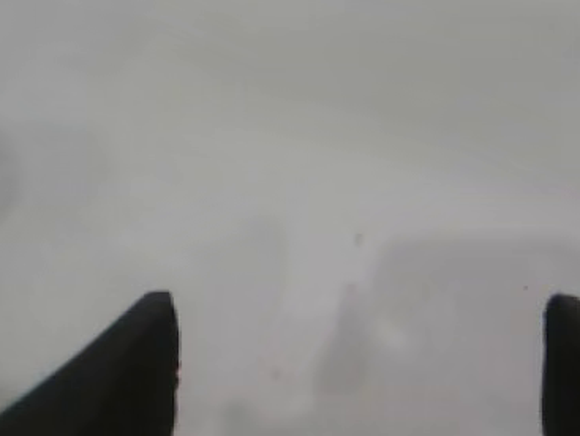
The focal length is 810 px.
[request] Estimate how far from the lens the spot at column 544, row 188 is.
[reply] 27.8 cm
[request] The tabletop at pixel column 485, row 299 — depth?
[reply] 27.4 cm
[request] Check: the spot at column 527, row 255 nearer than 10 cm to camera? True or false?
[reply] False
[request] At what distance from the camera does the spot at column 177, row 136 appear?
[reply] 31.7 cm
